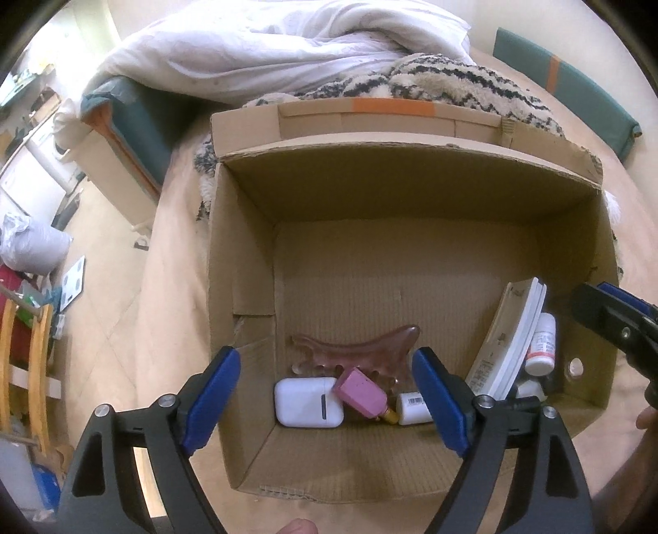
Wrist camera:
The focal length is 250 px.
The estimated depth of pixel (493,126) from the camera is 23.2 centimeters.
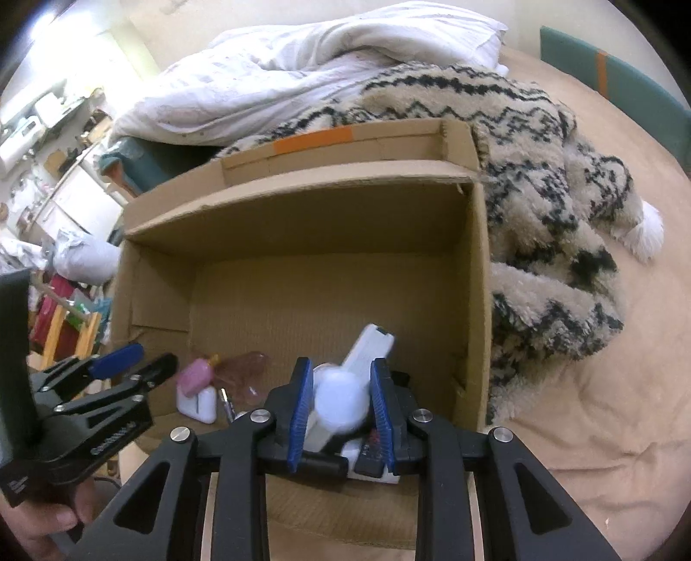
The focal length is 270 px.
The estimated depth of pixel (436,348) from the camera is 19.2 centimeters.
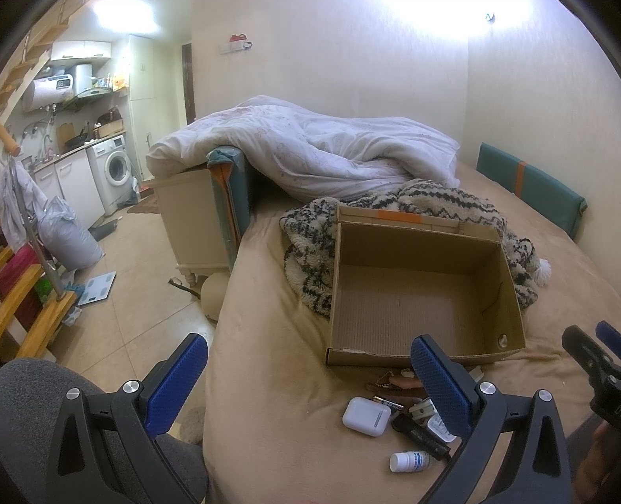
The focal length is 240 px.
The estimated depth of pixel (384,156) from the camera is 78.7 centimeters.
